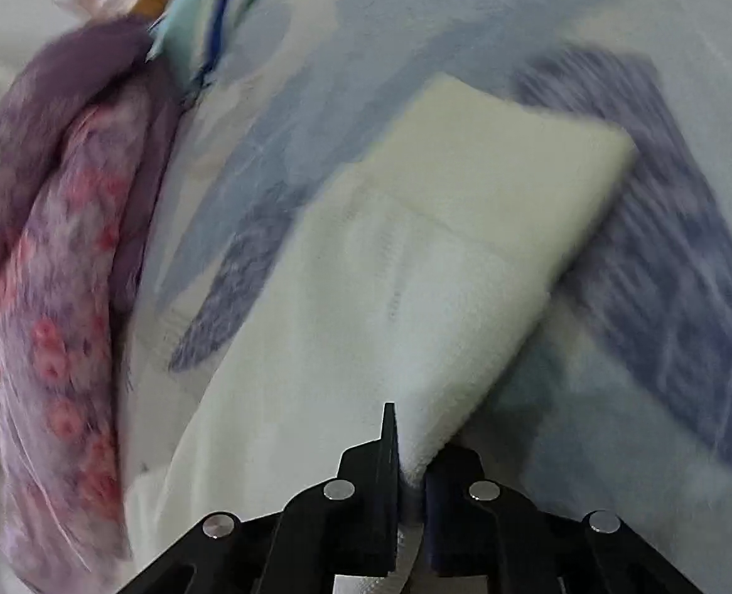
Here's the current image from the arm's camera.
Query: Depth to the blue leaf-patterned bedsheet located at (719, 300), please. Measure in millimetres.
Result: 86 mm
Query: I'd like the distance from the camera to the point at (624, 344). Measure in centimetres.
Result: 10.4 cm
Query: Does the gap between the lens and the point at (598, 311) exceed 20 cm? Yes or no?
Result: no
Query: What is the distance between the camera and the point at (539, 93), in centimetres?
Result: 14.5 cm
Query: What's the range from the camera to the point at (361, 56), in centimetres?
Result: 23.5 cm
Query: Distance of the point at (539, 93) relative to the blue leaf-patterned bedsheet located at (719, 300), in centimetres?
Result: 11.6 cm
